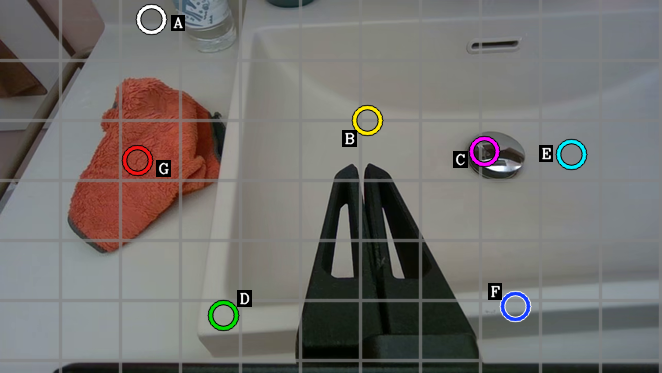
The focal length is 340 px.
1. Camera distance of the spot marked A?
The camera is 19.3 inches from the spot marked A.
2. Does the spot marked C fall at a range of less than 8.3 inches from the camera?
no
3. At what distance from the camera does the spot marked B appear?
About 18.0 inches.
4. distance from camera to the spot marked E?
Its depth is about 16.4 inches.
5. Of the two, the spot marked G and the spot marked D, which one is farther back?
The more distant is the spot marked G.
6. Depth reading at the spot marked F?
That's 8.0 inches.
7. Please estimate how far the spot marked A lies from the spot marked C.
I get 19.8 inches.
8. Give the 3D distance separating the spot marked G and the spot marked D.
About 6.5 inches apart.
